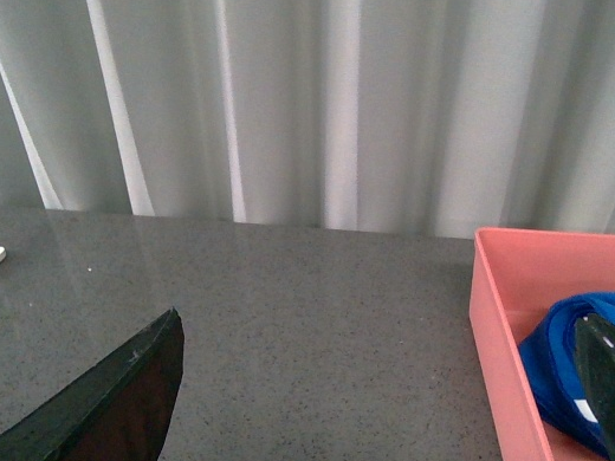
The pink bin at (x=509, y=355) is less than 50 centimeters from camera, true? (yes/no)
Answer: Yes.
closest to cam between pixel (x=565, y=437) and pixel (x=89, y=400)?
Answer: Pixel (x=89, y=400).
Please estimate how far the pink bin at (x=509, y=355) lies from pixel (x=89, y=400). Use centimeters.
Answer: 33.3 centimeters.
